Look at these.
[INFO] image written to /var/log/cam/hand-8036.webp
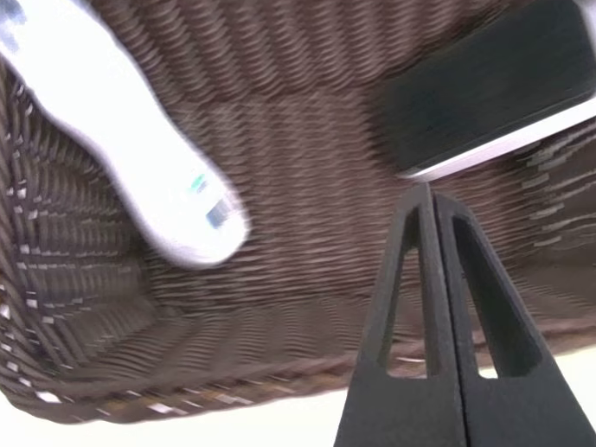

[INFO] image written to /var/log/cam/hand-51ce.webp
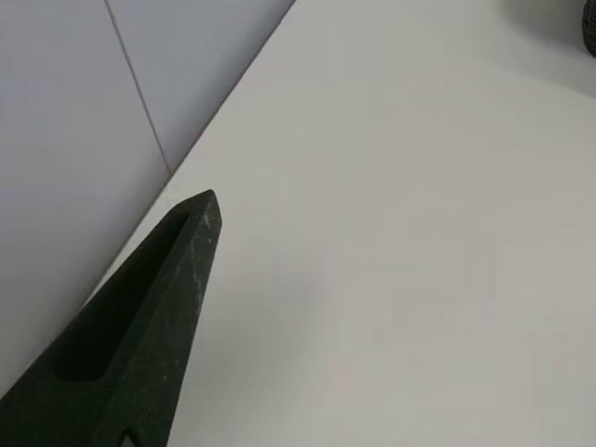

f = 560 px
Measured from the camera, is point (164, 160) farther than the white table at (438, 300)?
Yes.

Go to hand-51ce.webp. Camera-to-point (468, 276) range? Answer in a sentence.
The distance between the camera and point (468, 276) comes out to 35.3 centimetres.

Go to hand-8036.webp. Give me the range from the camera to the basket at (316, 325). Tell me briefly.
The basket at (316, 325) sits 27.3 centimetres from the camera.

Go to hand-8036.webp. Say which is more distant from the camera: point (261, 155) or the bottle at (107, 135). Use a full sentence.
Out of point (261, 155) and the bottle at (107, 135), the one further from the camera is point (261, 155).

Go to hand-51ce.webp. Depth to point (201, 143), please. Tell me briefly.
Point (201, 143) is at a depth of 41.5 centimetres.

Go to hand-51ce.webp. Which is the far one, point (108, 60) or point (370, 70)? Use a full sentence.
Comparing point (108, 60) with point (370, 70), the object at greater depth is point (370, 70).

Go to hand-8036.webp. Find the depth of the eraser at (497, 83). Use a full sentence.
In camera coordinates, the eraser at (497, 83) has a depth of 27.1 centimetres.

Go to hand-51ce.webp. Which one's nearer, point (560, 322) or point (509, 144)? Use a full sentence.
Measured from the camera, the closer of point (560, 322) and point (509, 144) is point (560, 322).

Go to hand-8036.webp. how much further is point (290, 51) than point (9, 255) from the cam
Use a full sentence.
The front-to-back separation from point (9, 255) back to point (290, 51) is 7.4 centimetres.

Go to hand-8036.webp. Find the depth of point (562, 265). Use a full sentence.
Seen from the camera, point (562, 265) lies at a depth of 28.9 centimetres.

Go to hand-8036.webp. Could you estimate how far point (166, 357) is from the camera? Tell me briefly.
The camera depth at point (166, 357) is 25.3 centimetres.

